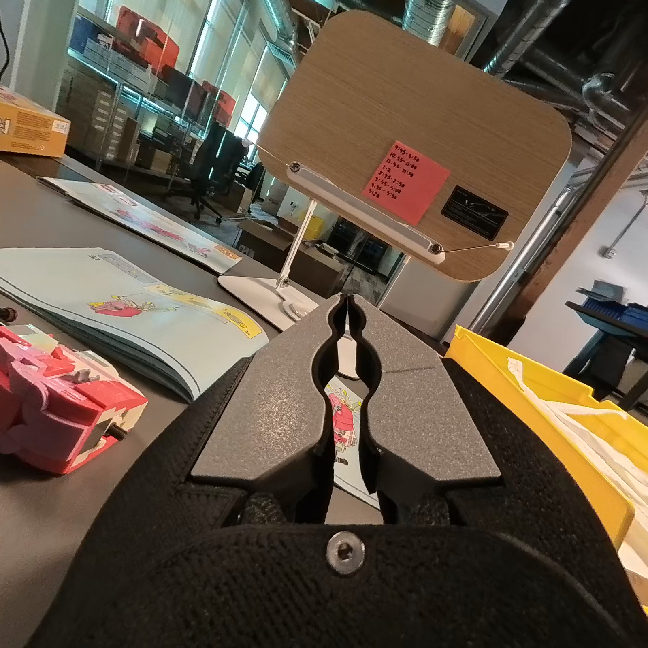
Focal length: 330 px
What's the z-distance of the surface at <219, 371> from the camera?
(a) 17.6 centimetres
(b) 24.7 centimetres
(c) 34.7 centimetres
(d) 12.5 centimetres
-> b
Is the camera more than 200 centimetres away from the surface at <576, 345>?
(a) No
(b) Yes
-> b
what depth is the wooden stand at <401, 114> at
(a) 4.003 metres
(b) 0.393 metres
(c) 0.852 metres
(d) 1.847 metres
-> b
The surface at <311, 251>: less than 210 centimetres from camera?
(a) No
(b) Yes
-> a
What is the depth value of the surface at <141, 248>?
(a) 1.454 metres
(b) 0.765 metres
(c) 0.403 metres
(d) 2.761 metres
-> c
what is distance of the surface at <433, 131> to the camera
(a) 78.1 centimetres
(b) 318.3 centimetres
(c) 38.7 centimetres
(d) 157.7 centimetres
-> c
